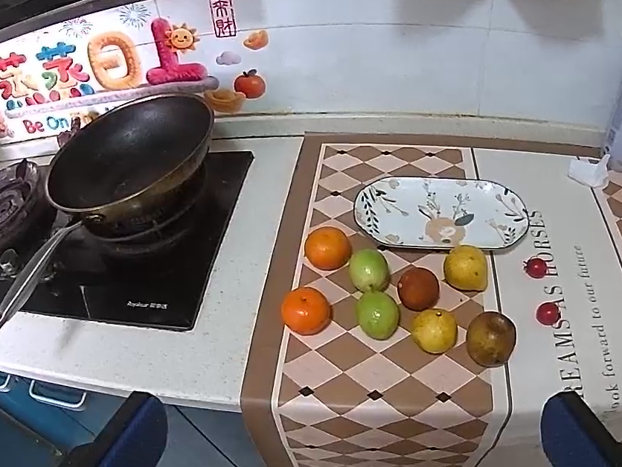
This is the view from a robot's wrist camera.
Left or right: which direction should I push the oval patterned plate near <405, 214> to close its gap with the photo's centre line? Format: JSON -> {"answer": "left"}
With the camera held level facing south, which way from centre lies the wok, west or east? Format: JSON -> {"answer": "east"}
